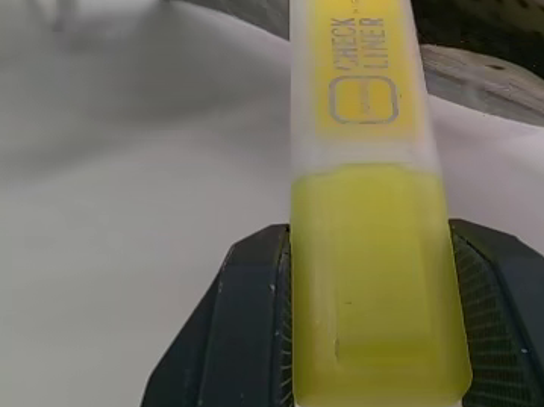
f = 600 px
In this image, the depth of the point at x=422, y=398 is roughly 79 mm.
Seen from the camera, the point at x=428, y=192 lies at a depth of 96 mm.
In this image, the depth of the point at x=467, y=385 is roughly 79 mm.
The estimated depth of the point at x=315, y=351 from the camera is 81 mm.
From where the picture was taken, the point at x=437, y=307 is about 83 mm away.
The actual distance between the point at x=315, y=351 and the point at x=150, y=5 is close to 225 mm.
